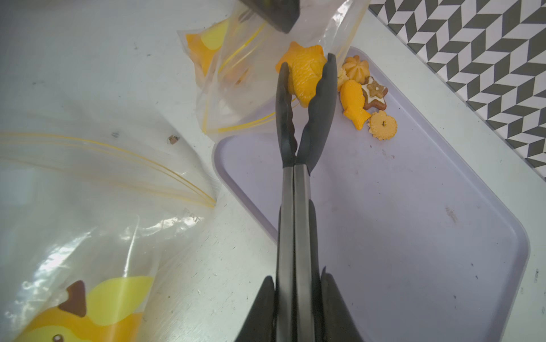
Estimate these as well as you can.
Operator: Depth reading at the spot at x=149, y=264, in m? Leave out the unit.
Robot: 0.179
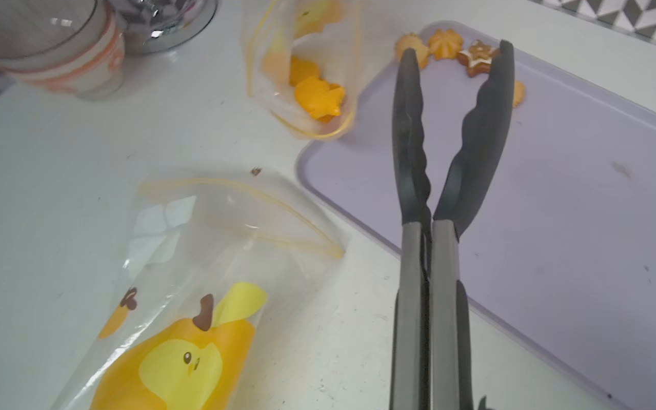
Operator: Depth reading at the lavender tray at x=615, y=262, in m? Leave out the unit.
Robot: 0.252
